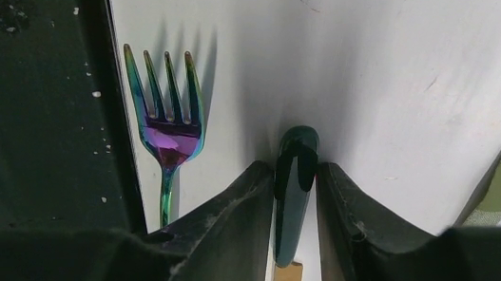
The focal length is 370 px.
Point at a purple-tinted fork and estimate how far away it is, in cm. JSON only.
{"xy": [174, 139], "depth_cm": 13.5}
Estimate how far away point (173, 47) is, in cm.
11.8
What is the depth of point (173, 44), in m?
0.117
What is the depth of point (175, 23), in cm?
11.3
